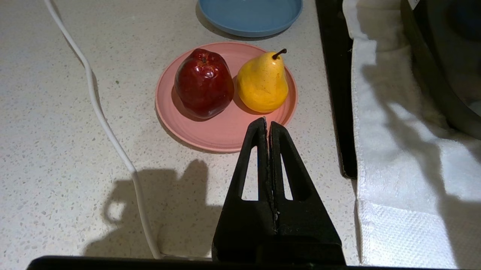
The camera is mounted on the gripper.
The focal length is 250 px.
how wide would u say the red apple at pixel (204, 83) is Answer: About 6.8 cm across.
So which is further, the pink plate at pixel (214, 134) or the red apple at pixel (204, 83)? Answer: The pink plate is further away.
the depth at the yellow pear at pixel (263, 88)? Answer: Maybe 30.4 cm.
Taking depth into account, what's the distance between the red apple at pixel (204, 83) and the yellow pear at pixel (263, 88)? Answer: Somewhere around 7.3 cm.
